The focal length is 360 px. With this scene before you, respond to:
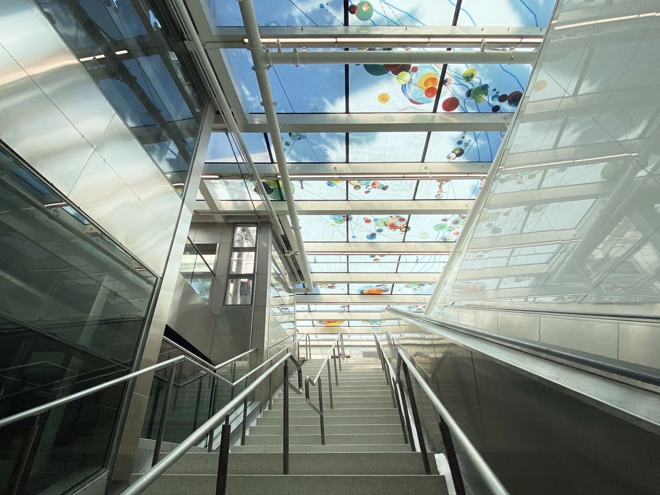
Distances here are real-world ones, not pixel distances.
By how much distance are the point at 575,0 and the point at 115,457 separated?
5.82 meters

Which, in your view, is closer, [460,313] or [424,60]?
[424,60]

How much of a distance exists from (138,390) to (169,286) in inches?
57.8

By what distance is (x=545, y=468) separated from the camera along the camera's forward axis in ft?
3.93

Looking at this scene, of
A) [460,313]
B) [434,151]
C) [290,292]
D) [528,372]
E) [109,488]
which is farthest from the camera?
[290,292]

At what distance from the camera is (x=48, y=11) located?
109 inches

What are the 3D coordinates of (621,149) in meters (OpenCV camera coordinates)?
(1.97, -0.66, 2.42)

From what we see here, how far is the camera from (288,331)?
13445 millimetres

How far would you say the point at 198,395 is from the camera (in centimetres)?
396

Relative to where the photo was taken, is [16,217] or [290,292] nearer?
[16,217]

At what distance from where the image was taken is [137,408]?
3582 mm

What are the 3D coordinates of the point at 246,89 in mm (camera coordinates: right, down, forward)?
(-1578, -2964, 6727)

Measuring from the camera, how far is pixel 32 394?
2426 millimetres

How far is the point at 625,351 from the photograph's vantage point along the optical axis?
7.23 ft

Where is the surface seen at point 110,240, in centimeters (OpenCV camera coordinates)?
(-215, -7, 349)

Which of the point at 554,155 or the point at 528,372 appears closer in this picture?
the point at 528,372

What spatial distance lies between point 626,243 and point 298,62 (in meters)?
4.57

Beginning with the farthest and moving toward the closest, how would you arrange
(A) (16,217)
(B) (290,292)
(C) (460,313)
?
(B) (290,292) > (C) (460,313) > (A) (16,217)

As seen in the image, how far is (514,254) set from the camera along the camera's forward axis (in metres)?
4.18

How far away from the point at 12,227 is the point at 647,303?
397 cm

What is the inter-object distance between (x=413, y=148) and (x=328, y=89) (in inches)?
99.5

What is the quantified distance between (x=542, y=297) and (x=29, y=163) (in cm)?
446

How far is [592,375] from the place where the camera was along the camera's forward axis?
108cm
